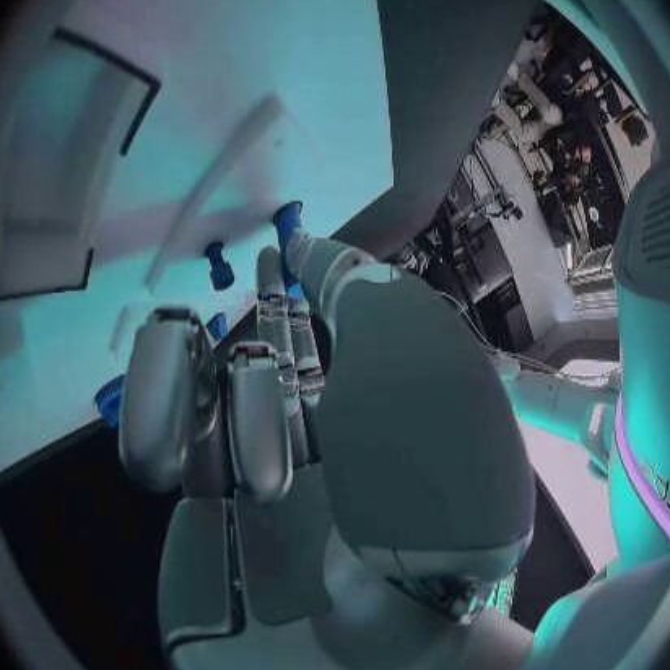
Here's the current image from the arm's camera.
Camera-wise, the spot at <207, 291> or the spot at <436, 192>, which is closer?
The spot at <207, 291>.
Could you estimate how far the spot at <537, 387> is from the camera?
Approx. 31.5 cm.
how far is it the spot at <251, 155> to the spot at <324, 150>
Approx. 4.7 cm.
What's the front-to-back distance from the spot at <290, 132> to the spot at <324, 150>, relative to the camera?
Approx. 2.5 cm.
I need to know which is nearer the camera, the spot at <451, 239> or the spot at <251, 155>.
The spot at <251, 155>.
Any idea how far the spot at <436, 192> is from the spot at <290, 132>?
Approx. 33.4 cm.
